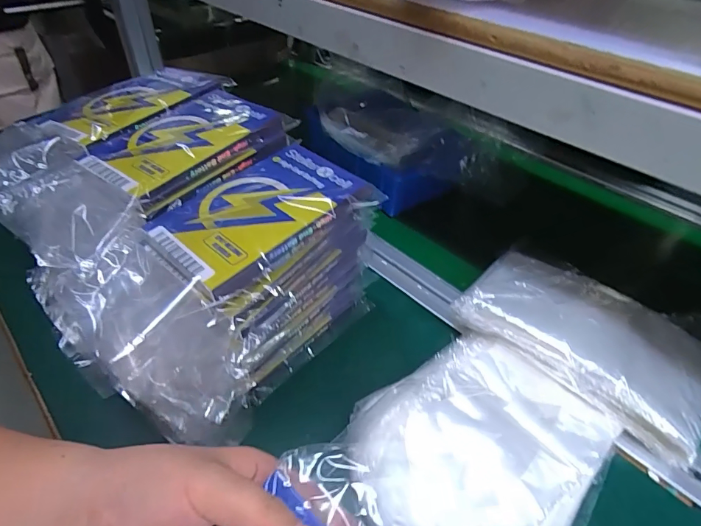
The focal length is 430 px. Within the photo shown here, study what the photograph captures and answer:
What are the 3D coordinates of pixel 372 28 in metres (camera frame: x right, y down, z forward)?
(0.018, -0.190, 0.346)

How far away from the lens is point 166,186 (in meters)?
0.272

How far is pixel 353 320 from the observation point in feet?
1.253

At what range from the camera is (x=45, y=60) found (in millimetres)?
879

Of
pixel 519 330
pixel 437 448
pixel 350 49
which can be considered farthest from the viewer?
pixel 350 49

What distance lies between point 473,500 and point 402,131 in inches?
12.96

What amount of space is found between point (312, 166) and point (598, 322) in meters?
0.258

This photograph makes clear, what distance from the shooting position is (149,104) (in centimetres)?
33.6

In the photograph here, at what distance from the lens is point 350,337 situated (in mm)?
376

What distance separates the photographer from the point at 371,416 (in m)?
0.280

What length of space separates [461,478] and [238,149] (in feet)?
0.888

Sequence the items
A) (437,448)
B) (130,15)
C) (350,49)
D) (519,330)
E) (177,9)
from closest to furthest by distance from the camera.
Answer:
(437,448) → (519,330) → (350,49) → (130,15) → (177,9)

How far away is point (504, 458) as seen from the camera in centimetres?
28.6

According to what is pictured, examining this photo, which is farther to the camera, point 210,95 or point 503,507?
point 210,95

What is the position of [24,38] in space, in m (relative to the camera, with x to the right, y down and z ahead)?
(-0.652, -0.448, 0.825)

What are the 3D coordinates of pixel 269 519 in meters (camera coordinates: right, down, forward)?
(-0.035, 0.111, 0.183)

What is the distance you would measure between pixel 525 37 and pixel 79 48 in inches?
43.17

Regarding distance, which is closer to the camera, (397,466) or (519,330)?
(397,466)

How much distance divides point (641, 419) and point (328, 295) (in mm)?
240

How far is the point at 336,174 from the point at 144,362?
0.176 meters

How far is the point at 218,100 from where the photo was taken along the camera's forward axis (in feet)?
1.136

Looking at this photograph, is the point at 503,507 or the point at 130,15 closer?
the point at 503,507

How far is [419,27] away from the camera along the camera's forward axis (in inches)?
12.21
